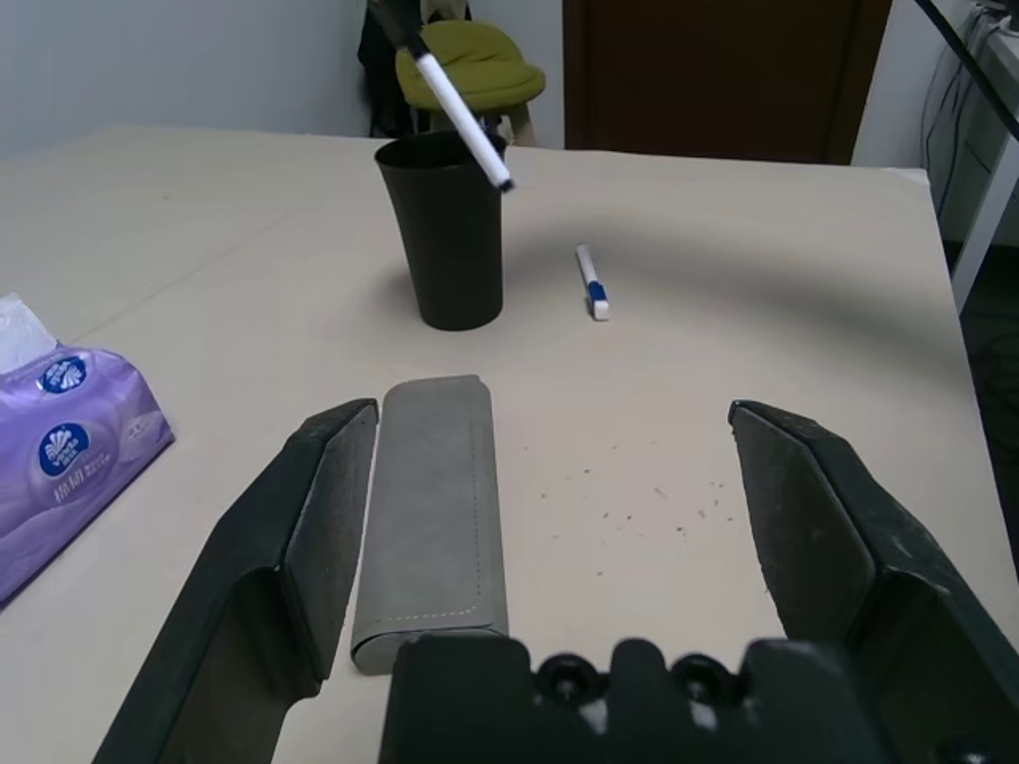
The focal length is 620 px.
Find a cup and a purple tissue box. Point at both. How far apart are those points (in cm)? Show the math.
Cup: at (448, 206), depth ~ 36.5 cm
Purple tissue box: at (83, 422), depth ~ 29.4 cm
Difference across the image ~ 20.8 cm
Depth difference = 36.5 - 29.4 = 7.1 cm
Total distance = sqrt(difference across the image**2 + depth difference**2) = sqrt(20.8**2 + 7.1**2) = 22.0 cm
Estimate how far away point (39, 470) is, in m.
0.275
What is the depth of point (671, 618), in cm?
24.3
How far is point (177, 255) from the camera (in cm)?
56.4
